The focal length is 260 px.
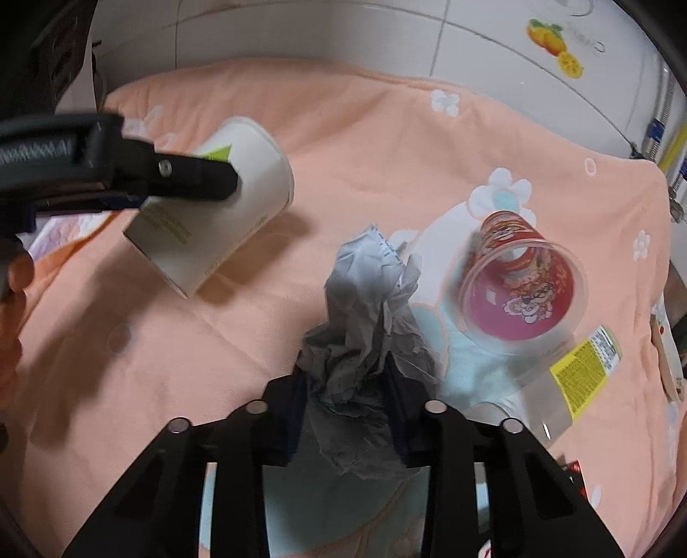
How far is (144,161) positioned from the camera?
0.062m

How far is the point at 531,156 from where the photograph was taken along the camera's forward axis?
22.5 centimetres

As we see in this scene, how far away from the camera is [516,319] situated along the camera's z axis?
0.577ft

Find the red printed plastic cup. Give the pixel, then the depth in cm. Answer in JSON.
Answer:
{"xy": [522, 292], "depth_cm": 19.1}

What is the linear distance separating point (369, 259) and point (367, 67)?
0.848 feet

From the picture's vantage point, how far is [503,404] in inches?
5.54

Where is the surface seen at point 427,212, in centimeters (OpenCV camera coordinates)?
(9.1, -8.5, 26.4)

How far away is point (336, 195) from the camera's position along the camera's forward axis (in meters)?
0.255

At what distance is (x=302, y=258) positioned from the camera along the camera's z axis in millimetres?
197

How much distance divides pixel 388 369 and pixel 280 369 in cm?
6.8

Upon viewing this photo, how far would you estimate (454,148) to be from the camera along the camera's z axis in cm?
23.7

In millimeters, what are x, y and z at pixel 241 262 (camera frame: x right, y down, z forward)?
(-75, -22, 185)

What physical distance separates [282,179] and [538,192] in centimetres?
31.3

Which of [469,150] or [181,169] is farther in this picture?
[469,150]

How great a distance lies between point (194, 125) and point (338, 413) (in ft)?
1.125

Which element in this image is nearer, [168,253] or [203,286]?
[168,253]

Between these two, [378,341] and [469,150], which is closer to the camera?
[378,341]

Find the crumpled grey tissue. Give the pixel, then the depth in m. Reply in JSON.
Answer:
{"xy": [366, 326], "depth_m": 0.100}

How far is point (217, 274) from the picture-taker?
0.576 ft

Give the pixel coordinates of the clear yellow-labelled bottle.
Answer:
(576, 378)
